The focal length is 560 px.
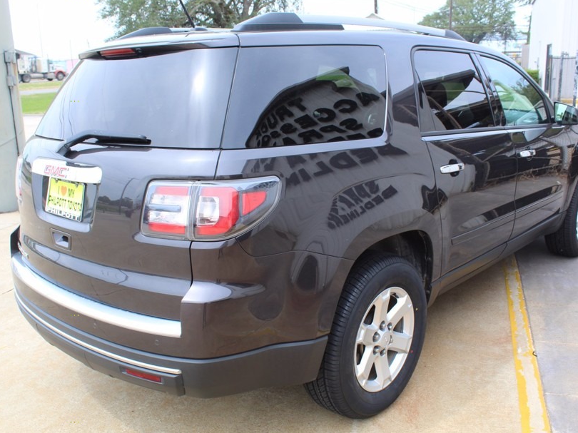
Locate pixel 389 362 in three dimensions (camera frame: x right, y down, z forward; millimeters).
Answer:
(522, 761, 2902)

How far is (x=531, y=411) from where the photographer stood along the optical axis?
9.30 feet

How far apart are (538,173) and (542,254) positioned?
146 centimetres

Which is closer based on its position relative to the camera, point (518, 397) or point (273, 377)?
point (273, 377)

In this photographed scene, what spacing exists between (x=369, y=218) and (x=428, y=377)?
1.20 metres

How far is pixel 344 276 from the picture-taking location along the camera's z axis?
2435mm

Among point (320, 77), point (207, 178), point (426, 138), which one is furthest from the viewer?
point (426, 138)

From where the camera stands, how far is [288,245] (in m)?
2.22

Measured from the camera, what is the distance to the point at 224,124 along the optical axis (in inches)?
86.2

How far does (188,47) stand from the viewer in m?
2.36

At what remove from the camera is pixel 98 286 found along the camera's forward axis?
2.37m

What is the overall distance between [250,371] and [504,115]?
8.63 ft

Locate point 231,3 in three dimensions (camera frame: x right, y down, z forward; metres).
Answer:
(-2.92, -10.83, 28.99)

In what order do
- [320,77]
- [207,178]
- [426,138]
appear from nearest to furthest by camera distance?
1. [207,178]
2. [320,77]
3. [426,138]

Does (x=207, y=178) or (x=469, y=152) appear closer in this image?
(x=207, y=178)

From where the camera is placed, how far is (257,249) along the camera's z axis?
2139 millimetres

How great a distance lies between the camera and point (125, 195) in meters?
2.24

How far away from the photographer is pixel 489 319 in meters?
3.91

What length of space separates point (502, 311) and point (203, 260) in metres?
2.72

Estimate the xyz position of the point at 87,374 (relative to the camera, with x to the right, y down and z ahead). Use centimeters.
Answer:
(-119, 94, 332)

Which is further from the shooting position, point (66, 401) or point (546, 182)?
point (546, 182)

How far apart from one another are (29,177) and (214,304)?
1278 millimetres

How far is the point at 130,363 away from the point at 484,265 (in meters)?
2.43
